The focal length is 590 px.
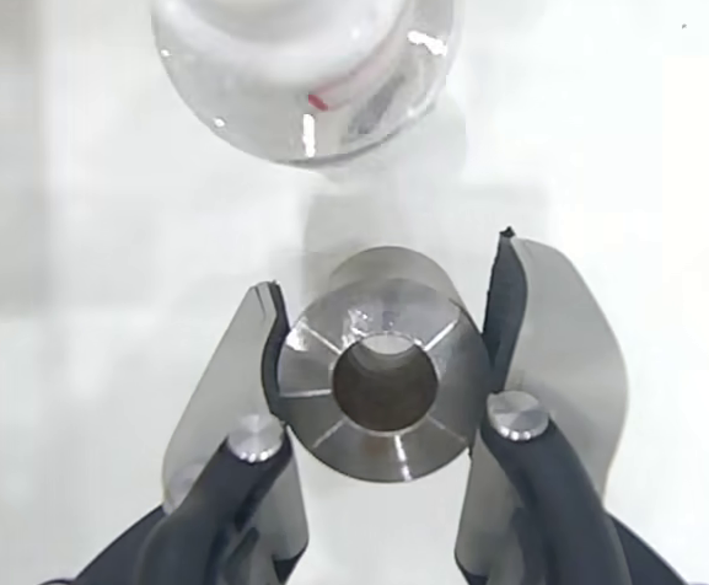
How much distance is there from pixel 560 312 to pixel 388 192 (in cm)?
7.7

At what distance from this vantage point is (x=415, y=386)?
4.08 inches

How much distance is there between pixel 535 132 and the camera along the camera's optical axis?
0.520 ft

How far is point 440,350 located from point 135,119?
11.8cm

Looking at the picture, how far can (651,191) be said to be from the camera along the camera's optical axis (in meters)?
0.16

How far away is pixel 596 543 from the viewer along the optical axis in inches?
2.81

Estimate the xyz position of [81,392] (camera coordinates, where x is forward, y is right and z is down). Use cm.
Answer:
(18.6, -8.4, 3.0)

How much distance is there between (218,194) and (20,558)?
13.8 cm

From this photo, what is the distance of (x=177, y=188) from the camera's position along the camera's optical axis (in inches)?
6.77

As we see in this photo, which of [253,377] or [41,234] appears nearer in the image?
[253,377]

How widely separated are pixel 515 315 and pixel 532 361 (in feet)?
0.04

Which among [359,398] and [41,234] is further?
[41,234]

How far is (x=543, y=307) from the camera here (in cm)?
10.1

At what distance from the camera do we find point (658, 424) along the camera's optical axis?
169mm

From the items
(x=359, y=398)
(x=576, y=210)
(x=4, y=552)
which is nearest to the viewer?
(x=359, y=398)

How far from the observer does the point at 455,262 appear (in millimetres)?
168

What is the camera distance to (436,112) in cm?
16.1

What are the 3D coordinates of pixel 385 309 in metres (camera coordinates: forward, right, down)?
(0.105, 0.005, 0.002)

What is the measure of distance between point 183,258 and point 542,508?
0.426 feet

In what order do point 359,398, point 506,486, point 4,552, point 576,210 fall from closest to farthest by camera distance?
1. point 506,486
2. point 359,398
3. point 576,210
4. point 4,552

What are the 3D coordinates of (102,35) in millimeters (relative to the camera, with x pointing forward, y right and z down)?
(166, -71, -72)

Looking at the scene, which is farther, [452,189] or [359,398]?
[452,189]
